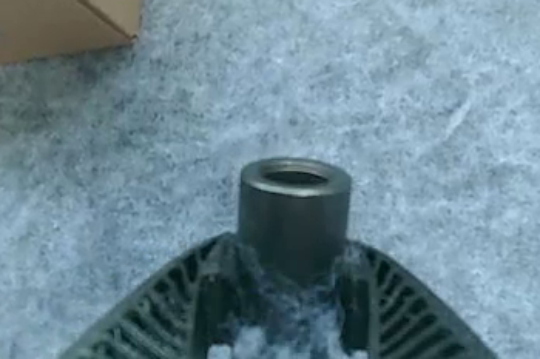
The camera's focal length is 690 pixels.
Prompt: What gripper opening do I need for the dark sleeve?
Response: About 0.018 m, judging by the image.

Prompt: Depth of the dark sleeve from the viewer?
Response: Maybe 0.108 m.

